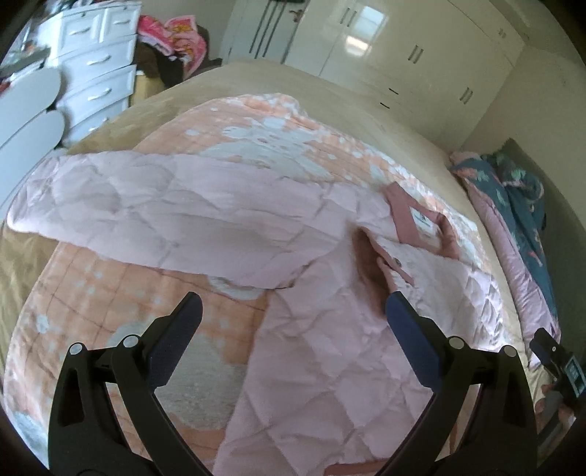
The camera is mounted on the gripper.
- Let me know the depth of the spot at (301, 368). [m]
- About 0.179m
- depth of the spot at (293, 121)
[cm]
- About 53.6cm
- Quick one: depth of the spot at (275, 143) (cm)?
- About 44.4cm
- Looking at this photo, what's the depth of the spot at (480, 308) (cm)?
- About 30.9cm
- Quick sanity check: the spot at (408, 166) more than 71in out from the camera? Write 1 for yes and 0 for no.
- 0
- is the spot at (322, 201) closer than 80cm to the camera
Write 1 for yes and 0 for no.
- 1
